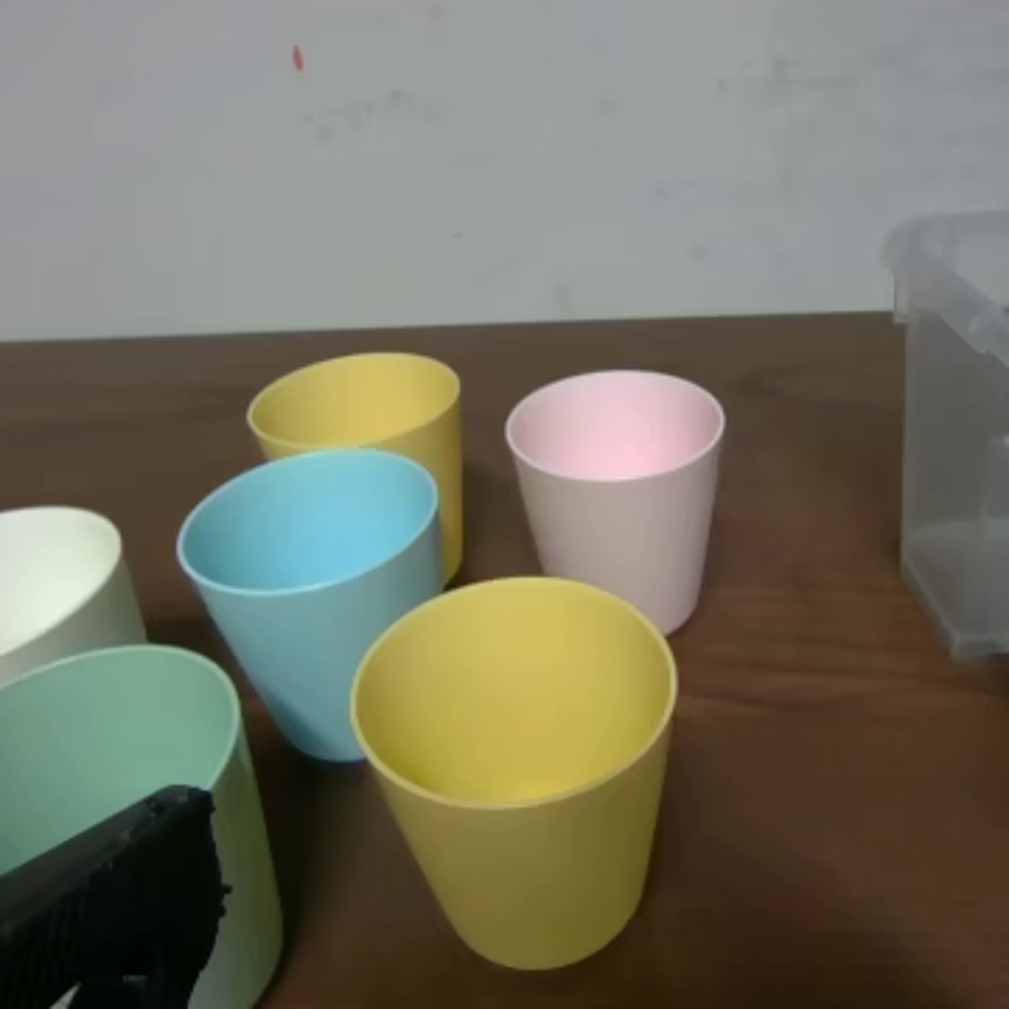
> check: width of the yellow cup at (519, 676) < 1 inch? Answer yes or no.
No.
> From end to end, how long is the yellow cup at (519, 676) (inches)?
Around 3.8 inches.
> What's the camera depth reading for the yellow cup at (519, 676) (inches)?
Around 9.9 inches.
